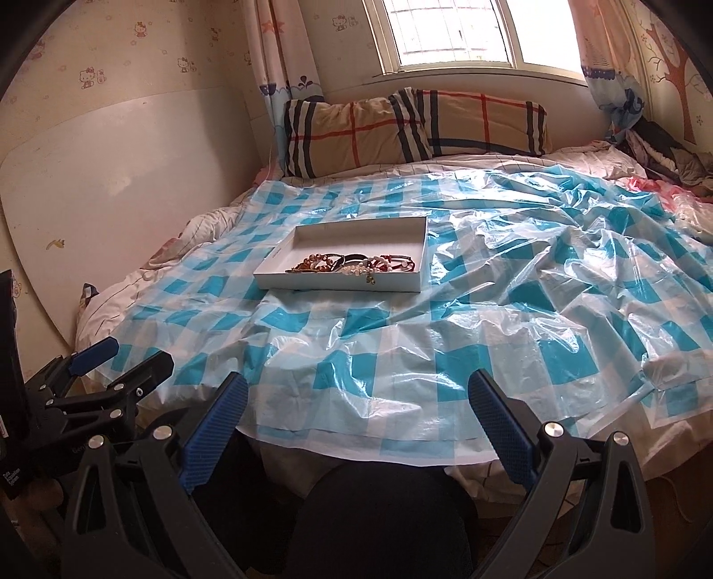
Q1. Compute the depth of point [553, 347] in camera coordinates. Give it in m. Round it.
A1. Along the camera's viewing axis, point [553, 347] is 0.22 metres out.

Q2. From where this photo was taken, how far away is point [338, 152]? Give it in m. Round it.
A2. From the lens, point [338, 152] is about 1.02 metres away.

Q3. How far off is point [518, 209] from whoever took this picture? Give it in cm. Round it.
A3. The camera sees point [518, 209] at a depth of 47 centimetres.

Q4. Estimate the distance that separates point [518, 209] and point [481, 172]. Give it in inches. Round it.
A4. Going straight from point [518, 209] to point [481, 172] covers 15 inches.

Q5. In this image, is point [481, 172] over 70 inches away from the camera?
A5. No

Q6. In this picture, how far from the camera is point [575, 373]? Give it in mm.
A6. Seen from the camera, point [575, 373] lies at a depth of 187 millimetres.

